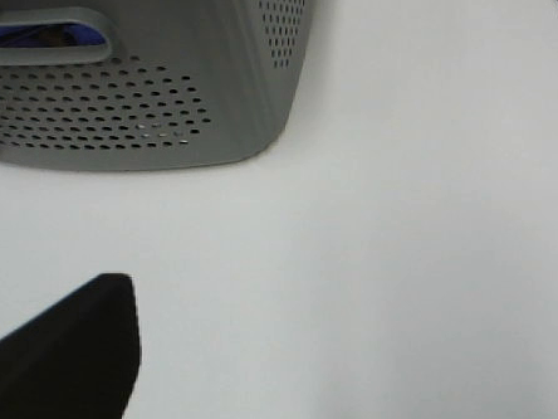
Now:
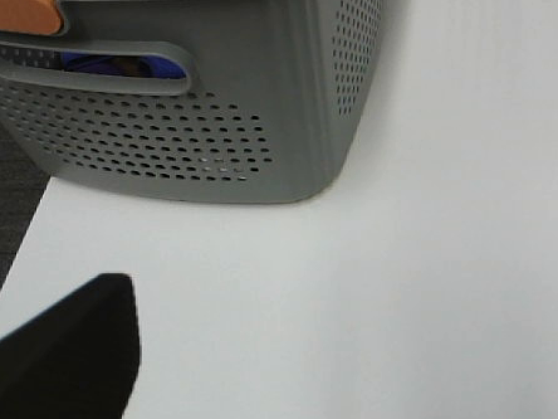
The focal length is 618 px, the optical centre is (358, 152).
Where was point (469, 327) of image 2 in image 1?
[421, 262]
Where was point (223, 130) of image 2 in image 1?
[155, 93]
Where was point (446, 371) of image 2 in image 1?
[402, 305]
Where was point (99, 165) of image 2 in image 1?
[36, 143]
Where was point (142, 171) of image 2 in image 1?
[81, 145]
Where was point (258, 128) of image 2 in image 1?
[191, 89]
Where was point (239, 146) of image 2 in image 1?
[175, 109]
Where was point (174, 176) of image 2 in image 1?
[114, 147]
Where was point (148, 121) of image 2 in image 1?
[77, 92]
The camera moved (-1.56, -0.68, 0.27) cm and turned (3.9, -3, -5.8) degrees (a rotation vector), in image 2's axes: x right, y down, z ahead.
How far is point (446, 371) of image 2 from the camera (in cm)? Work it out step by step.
Match in image 1: (402, 305)
Lens distortion: small
Without the rotation = (402, 305) rotated by (-3.9, 3, 5.8) degrees = (418, 357)
Disparity in x = 418 - 446 = -28 px
Pixels from centre = 418 - 358 = 60 px
Depth = (focal length * move right - pixels from centre * move ahead) / disparity = (618 * (-1.56) - 60 * 0.27) / (-28) = (-964.08 - 16.2) / (-28) = -980.28 / (-28) = 35.0 cm
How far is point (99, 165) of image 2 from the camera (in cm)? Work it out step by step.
Match in image 1: (36, 143)
Lens distortion: small
Without the rotation = (36, 143) rotated by (-3.9, 3, 5.8) degrees = (77, 155)
Disparity in x = 77 - 99 = -22 px
Pixels from centre = 77 - 358 = -281 px
Depth = (focal length * move right - pixels from centre * move ahead) / disparity = (618 * (-1.56) - (-281) * 0.27) / (-22) = (-964.08 - (-75.87)) / (-22) = -888.21 / (-22) = 40.4 cm
